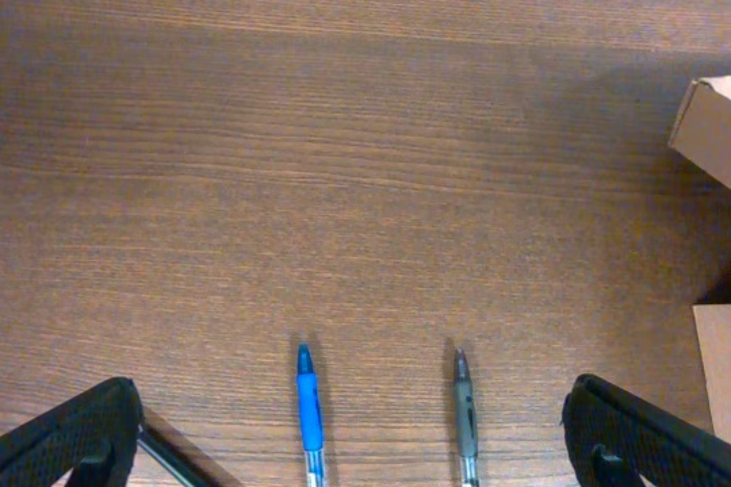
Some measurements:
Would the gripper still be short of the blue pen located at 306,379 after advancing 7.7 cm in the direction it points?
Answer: Yes.
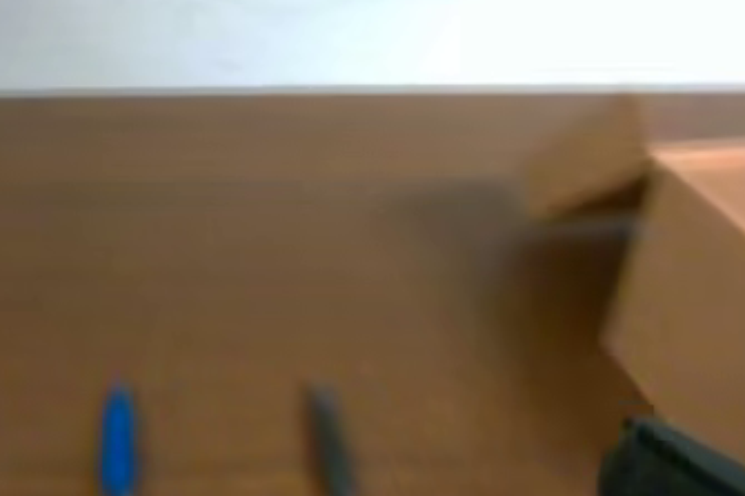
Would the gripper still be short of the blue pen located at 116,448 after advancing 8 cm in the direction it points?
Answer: Yes.
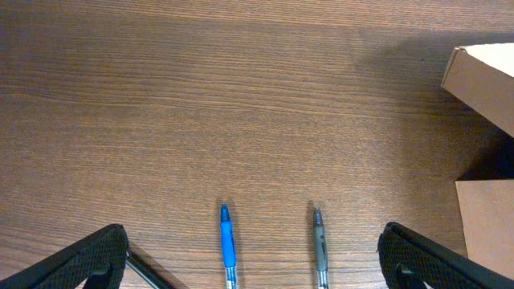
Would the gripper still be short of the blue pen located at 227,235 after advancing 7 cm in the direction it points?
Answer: Yes.
